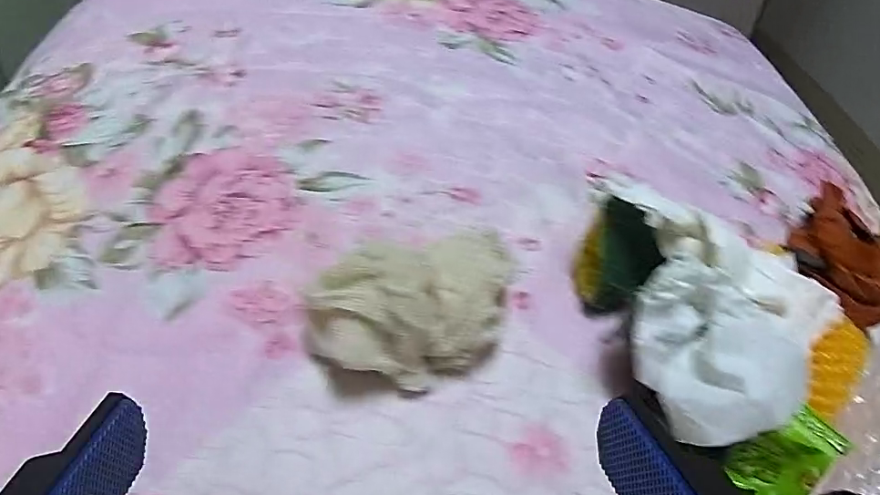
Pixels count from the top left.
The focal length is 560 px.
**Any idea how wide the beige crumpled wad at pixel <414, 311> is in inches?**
3.0 inches.

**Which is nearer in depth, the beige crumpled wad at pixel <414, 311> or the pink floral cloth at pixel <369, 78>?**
The beige crumpled wad.

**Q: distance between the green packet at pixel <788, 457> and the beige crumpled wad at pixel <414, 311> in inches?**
6.5 inches.

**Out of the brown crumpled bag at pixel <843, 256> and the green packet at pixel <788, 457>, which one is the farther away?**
The brown crumpled bag.

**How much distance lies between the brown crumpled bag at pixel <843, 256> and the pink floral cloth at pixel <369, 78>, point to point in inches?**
11.8 inches.

